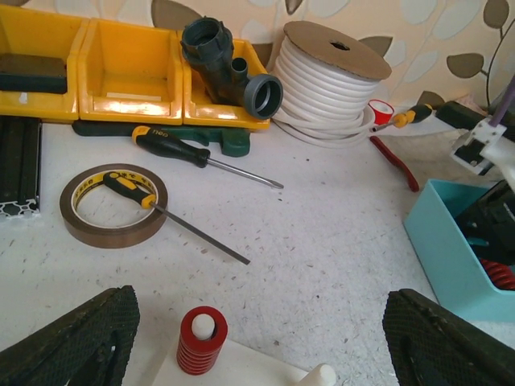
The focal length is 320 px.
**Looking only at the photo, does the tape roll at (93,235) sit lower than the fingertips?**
no

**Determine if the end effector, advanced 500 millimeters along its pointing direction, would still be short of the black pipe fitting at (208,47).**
no

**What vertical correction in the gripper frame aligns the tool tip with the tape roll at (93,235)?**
down 79 millimeters

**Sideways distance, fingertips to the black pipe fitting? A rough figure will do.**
left 70 millimeters

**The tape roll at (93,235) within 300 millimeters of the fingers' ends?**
yes

